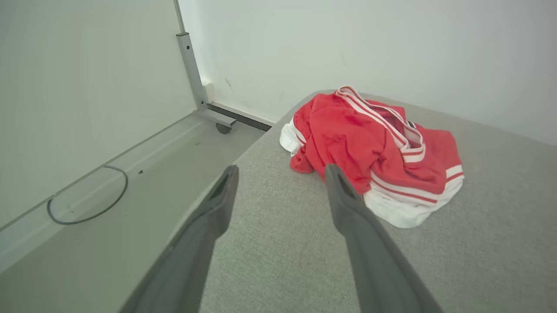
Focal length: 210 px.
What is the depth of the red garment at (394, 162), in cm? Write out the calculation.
Actual span ≈ 23.0 cm
Edges: (298, 109), (453, 196)
Span in pixels = √((453 - 298)² + (196 - 109)²) = 178 px
Distance = focal length × actual span / span in pixels = 210 × 23.0 / 178 = 27.1 cm
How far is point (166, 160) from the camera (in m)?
0.89
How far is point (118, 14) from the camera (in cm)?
56.4
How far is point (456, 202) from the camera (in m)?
0.24
